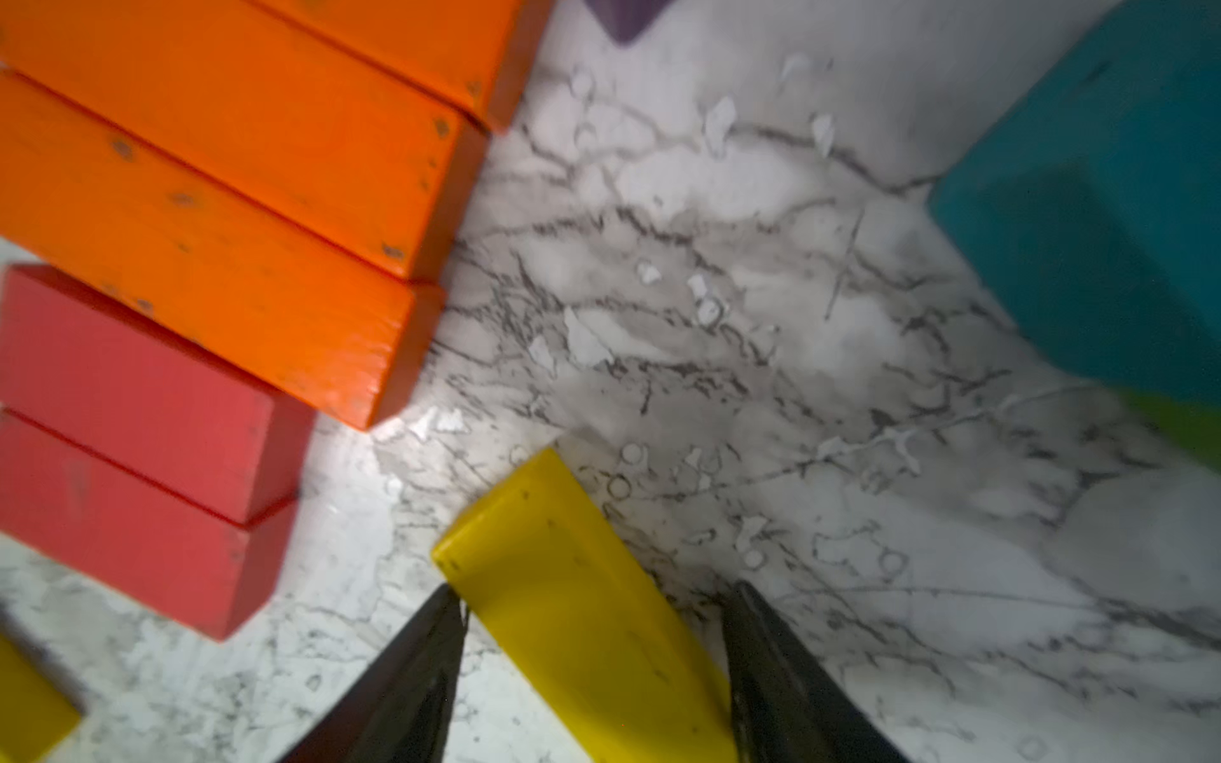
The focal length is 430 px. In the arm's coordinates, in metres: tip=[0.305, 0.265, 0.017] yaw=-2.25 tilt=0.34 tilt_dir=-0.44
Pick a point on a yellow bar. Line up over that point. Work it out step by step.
Yellow bar: at (580, 608)
Going straight down, the gripper lands at: (599, 615)
Offset right in the picture: about -0.003 m
Offset up in the picture: about 0.008 m
Picture right, in the arm's axes = (cos(yaw), sin(yaw)) = (cos(-2.25), sin(-2.25)) = (-0.628, -0.778)
Picture up, in the arm's axes = (-sin(yaw), cos(yaw)) = (0.778, -0.628)
Move = offset right * picture right + offset up * picture up = -0.003 * (-0.628, -0.778) + 0.008 * (0.778, -0.628) = (0.008, -0.003) m
Goal = tip + move = (0.305, 0.265) + (0.008, -0.003) = (0.313, 0.262) m
Distance to move = sqrt(0.008^2 + (-0.003)^2) = 0.009 m
Lined up before moving (within 0.02 m)? 0.009 < 0.02, so yes
